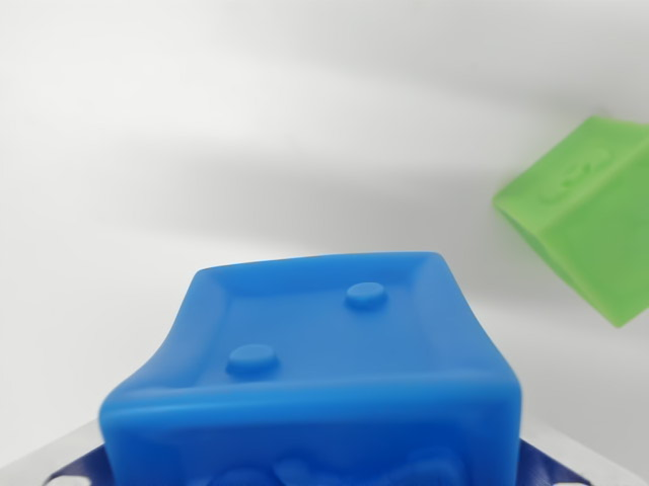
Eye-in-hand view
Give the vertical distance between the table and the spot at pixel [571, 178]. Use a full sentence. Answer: Relative to the table, the height of the spot at pixel [571, 178] is 3.6cm.
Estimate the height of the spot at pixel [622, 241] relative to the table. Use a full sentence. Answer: The spot at pixel [622, 241] is 5.1cm above the table.
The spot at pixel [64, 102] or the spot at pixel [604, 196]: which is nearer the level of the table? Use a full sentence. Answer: Of the spot at pixel [64, 102] and the spot at pixel [604, 196], the spot at pixel [64, 102] is lower.
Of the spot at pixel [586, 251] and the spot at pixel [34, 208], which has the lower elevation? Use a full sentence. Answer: The one that's lower is the spot at pixel [34, 208].
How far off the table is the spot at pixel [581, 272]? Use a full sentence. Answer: The spot at pixel [581, 272] is 5.1cm above the table.
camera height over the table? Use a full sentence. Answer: The lens's height over the table is 23.0cm.
